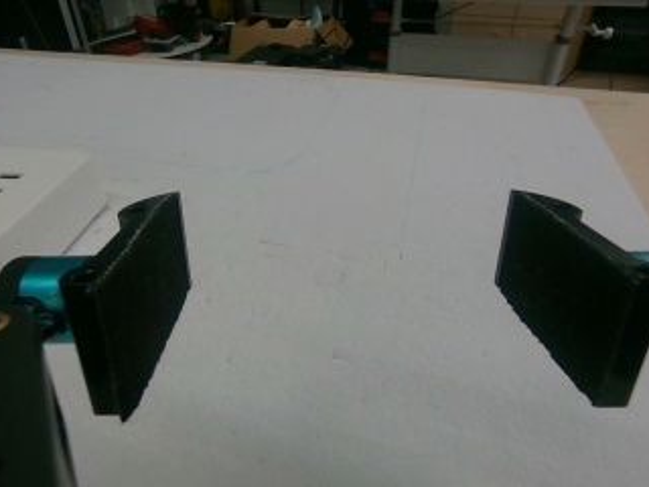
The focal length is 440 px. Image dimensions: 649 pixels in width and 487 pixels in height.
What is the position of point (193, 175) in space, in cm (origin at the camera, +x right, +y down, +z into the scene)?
(-7.9, -4.1, 26.5)

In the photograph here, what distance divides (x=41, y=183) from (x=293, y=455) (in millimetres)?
164

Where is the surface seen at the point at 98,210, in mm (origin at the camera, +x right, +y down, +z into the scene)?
(-119, -18, 227)

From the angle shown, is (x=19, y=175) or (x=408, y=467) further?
(x=19, y=175)

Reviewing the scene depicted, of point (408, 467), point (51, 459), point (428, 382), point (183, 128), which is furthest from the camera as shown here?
point (183, 128)

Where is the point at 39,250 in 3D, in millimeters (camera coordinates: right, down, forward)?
(-123, 3, 185)

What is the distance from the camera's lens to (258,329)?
16.8cm

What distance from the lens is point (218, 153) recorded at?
0.953 ft

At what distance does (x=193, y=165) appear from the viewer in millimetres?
276

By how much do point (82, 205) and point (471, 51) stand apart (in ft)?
5.775

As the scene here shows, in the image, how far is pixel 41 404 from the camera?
5.0 cm

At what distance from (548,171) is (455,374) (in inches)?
6.84

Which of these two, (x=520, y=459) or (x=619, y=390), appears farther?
(x=520, y=459)

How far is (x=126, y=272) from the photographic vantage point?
0.259 ft

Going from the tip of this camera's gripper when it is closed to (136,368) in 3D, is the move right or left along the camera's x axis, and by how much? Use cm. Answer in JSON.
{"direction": "left", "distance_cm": 4.0}

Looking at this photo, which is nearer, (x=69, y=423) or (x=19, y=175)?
(x=69, y=423)

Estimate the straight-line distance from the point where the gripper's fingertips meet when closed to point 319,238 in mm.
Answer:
103

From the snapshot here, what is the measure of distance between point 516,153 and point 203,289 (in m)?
0.220

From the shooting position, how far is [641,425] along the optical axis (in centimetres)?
14.0

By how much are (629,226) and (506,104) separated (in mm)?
175

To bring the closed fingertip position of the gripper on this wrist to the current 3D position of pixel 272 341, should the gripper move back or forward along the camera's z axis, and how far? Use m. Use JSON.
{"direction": "forward", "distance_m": 0.051}

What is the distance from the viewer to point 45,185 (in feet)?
0.640

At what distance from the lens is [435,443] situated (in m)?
0.134

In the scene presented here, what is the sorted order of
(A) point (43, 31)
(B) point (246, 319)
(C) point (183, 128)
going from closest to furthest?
(B) point (246, 319), (C) point (183, 128), (A) point (43, 31)

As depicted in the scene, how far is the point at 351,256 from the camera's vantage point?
20.5cm

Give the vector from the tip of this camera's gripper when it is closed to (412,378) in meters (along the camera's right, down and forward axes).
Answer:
(0.026, 0.040, 0.040)

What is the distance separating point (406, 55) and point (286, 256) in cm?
174.9
